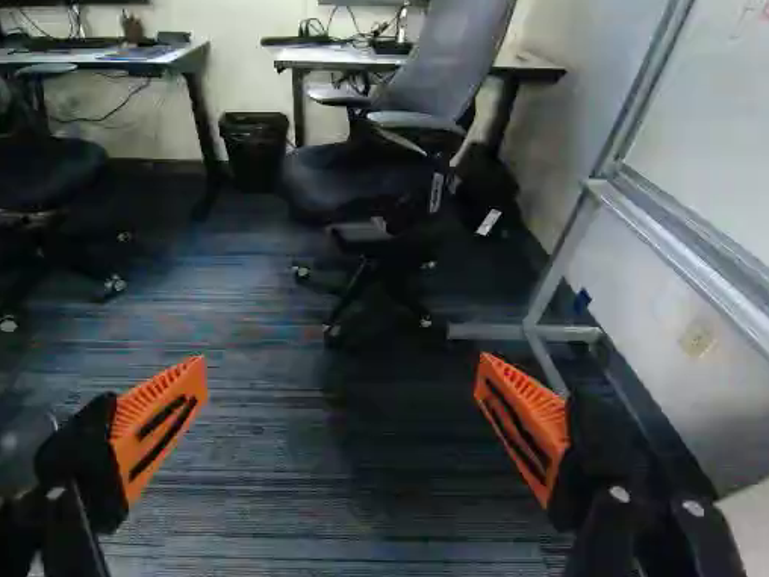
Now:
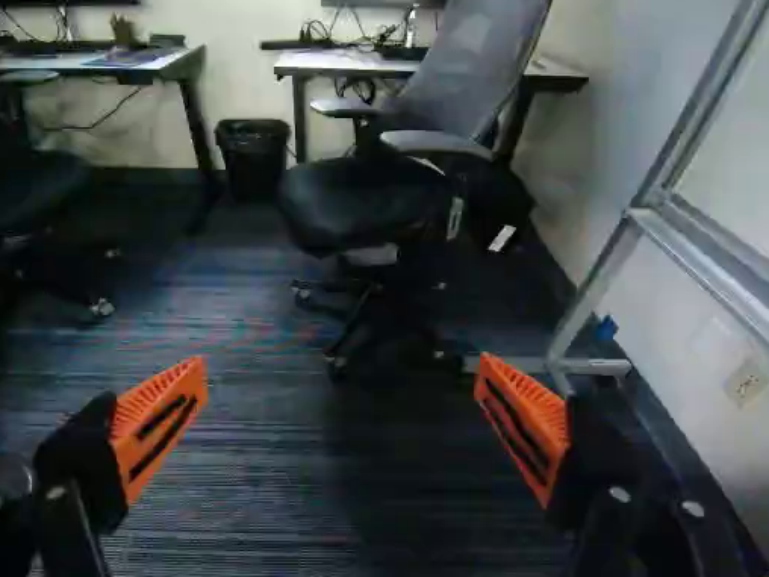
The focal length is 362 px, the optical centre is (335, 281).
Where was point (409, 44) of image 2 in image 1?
[401, 40]
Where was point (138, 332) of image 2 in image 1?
[149, 305]
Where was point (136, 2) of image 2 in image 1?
[146, 1]
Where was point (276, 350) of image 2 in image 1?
[277, 321]
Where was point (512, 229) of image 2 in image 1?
[498, 213]
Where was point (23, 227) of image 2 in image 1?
[48, 204]
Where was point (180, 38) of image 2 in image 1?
[186, 35]
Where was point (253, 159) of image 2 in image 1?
[254, 151]
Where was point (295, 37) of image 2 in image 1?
[295, 33]
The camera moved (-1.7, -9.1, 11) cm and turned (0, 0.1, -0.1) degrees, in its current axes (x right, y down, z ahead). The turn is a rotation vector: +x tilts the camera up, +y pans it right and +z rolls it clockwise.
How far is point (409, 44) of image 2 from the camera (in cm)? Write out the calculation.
Match in image 1: (401, 40)
Lens distortion: small
With the camera's turn undone = (401, 40) rotated by (0, -0.1, 0.1) degrees = (401, 40)
Disparity in x = 401 - 409 = -8 px, too small to triangulate
Estimated depth ≈ 167.7 cm
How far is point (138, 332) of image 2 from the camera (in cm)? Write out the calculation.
Match in image 1: (149, 305)
Lens distortion: small
With the camera's turn undone = (149, 305) rotated by (0, -0.1, 0.1) degrees = (148, 305)
Disparity in y = 305 - 332 = -27 px
Pixels from centre = 305 - 281 = 24 px
Depth = (focal length × move down - pixels from centre × move ahead) / disparity = (362 × (-9.1) - 24 × 11) / (-27) = (-3294.2 - 264) / (-27) = -3558.2 / (-27) = 131.8 cm
